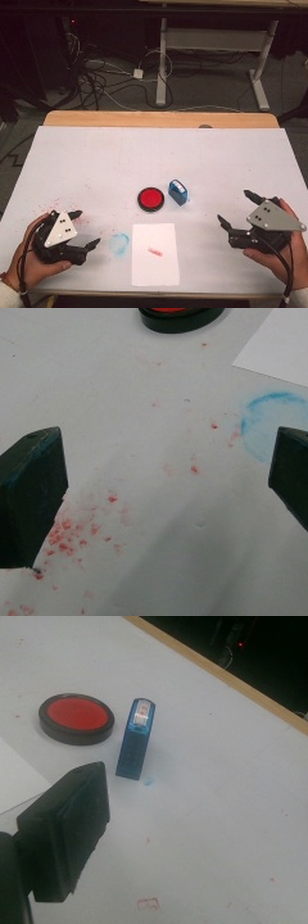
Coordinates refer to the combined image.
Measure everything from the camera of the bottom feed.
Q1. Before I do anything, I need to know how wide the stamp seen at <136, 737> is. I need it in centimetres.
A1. approx. 2.0cm

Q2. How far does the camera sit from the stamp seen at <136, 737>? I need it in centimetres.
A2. approx. 21.9cm

